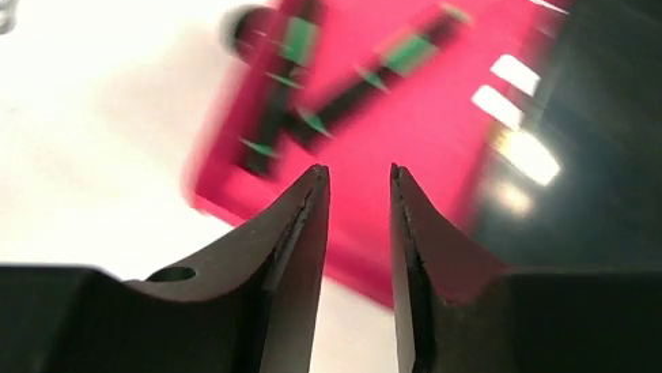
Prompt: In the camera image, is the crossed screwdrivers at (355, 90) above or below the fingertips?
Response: Above.

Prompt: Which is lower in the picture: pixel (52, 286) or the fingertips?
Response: Pixel (52, 286).

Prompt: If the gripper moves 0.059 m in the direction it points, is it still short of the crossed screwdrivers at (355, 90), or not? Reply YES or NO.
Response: YES.

